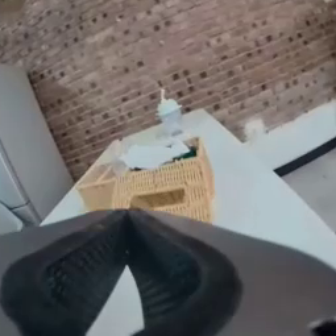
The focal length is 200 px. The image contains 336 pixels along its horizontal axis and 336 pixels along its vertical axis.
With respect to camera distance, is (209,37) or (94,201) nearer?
(94,201)

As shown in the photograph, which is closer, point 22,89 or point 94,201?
point 94,201

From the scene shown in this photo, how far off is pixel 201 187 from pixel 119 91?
1.121 meters

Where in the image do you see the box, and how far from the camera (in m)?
[157,177], 0.377 m

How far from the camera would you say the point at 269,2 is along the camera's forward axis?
1.037 m

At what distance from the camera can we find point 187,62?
3.903ft

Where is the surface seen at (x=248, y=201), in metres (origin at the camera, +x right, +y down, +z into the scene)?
(0.146, 0.063, 0.374)

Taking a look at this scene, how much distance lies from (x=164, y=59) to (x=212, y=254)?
131.8 cm

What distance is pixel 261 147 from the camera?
1440mm

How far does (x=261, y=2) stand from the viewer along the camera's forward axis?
40.80 inches

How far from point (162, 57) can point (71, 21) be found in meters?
0.708

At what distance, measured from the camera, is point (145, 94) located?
126.1 cm

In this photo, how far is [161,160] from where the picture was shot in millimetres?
436

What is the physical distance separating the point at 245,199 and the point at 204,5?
4.206 ft

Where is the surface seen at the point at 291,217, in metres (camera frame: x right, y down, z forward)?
(0.188, 0.081, 0.300)

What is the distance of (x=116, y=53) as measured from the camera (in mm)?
1134

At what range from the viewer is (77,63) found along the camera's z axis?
114.4 cm

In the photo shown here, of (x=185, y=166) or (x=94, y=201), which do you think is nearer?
(x=185, y=166)
